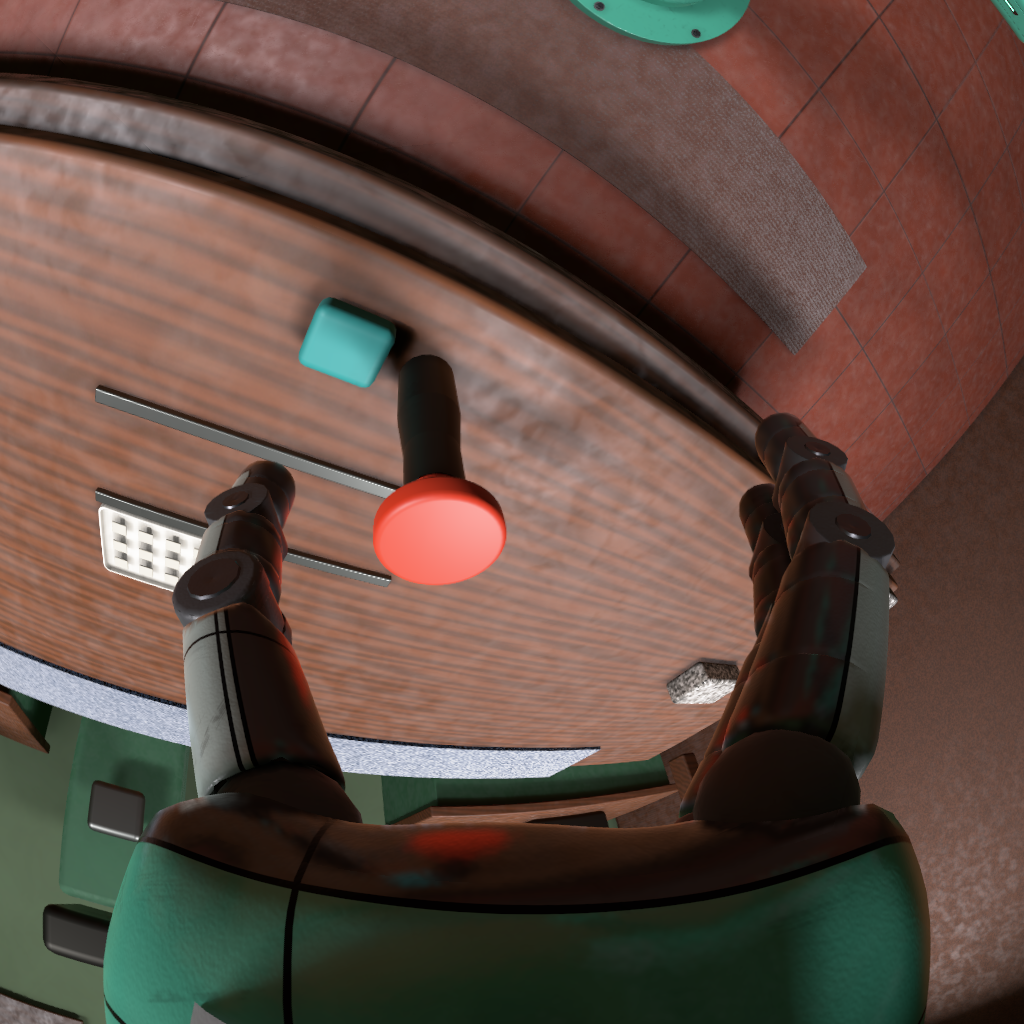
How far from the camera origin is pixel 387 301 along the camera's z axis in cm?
30.6

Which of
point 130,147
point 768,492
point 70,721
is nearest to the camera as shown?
point 768,492

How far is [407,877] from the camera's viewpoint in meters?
0.027

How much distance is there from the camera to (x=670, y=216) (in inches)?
40.17

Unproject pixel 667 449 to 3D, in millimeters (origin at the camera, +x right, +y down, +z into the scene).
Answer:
(156, -63, 455)

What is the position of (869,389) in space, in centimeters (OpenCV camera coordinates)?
(152.4, -52.2, 156.7)

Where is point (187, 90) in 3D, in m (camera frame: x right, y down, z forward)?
(-0.729, -0.947, 0.571)

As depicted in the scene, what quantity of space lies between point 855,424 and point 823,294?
760 mm

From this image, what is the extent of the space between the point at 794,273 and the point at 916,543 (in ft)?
6.686

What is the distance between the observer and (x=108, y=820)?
0.947 meters

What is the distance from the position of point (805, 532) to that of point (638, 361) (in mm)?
401

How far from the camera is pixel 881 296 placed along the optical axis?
125.4 centimetres

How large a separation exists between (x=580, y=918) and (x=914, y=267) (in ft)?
7.031

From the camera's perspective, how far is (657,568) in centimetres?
59.8

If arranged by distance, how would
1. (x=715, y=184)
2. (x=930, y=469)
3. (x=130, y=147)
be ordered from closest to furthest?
(x=130, y=147), (x=715, y=184), (x=930, y=469)

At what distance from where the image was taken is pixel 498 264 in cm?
34.8

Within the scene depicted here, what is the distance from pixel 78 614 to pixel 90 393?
395 millimetres

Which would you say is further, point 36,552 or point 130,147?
point 36,552

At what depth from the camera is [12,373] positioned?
9.41 inches

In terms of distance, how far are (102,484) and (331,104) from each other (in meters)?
0.940

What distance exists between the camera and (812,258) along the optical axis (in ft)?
3.709

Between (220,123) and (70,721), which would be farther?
(70,721)

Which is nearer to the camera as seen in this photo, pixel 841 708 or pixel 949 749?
pixel 841 708
